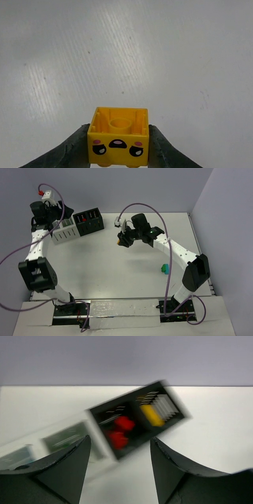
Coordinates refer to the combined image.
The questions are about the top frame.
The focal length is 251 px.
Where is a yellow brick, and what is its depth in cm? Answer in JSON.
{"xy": [117, 136], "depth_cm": 12.8}
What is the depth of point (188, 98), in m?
0.350
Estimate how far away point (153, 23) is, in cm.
35.7
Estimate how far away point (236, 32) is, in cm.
35.8
